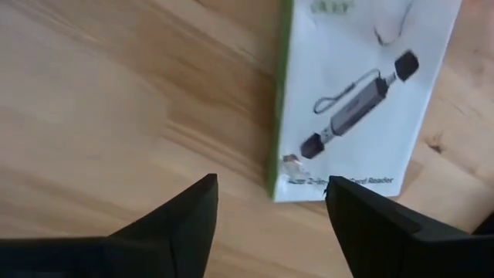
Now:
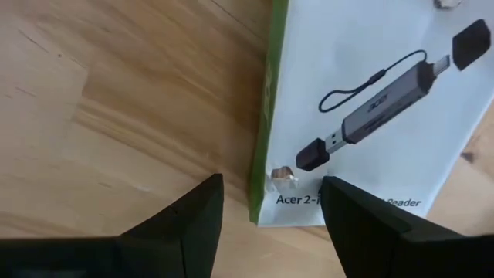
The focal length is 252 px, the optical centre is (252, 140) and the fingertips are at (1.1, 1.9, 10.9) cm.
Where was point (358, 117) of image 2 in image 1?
[341, 116]
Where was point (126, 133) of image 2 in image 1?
[190, 141]
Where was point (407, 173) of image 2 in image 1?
[382, 158]
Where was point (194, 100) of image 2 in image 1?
[235, 115]
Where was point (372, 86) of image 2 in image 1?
[348, 94]
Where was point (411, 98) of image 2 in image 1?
[374, 101]
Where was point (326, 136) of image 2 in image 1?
[320, 131]
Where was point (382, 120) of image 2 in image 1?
[357, 117]
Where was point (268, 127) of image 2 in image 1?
[280, 127]
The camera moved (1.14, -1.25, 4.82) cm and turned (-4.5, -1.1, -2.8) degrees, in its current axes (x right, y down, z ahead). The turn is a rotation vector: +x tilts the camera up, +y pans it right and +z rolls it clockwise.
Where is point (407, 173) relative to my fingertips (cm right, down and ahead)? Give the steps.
Match in image 1: (382, 158)
Lens distortion: small
Without the rotation = (382, 158) rotated by (4.5, 1.1, 2.8) degrees = (387, 145)
Disparity in y = 145 - 173 = -28 px
Pixels from centre = 145 - 140 = 5 px
Depth = (focal length * move down - pixels from centre * move ahead) / disparity = (252 * (-1.25) - 5 * 4.82) / (-28) = (-315 - 24.1) / (-28) = -339.1 / (-28) = 12.1 cm
Right of the camera = (x - centre x) * depth / focal length = (407 - 252) * 12.1 / 252 = 7.4 cm
Down from the camera = (y - centre y) * depth / focal length = (173 - 140) * 12.1 / 252 = 1.6 cm
From the fingertips = (right, down, depth) - fingertips = (7.4, 1.6, 12.1) - (1.1, 1.9, 10.9) = (6.3, -0.3, 1.2) cm
Is that point where the fingertips would close? no
